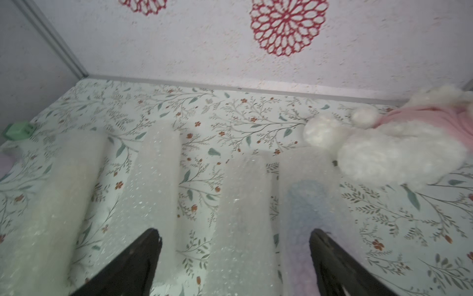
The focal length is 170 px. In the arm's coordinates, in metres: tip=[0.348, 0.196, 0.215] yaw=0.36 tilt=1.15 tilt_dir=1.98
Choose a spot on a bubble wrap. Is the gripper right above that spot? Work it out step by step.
Bubble wrap: pixel (242, 273)
Spot straight below the gripper: (246, 264)
Offset right in the picture ≈ -0.004 m
Offset up in the picture ≈ -0.008 m
Picture right, in the arm's axes = (cos(yaw), sin(yaw)) = (cos(0.36), sin(0.36)) = (0.936, 0.352)
Picture up, in the arm's axes = (-sin(yaw), cos(yaw)) = (-0.352, 0.936)
Move = offset right × picture right + offset up × picture up = -0.004 × (0.936, 0.352) + (-0.008) × (-0.352, 0.936) = (-0.001, -0.009) m
New position = tip + move = (0.348, 0.196) + (-0.001, -0.009) = (0.347, 0.187) m
Length of the move = √((-0.001)² + (-0.009)²) = 0.009 m
Lined up (within 0.02 m)? 0.009 < 0.02, so yes
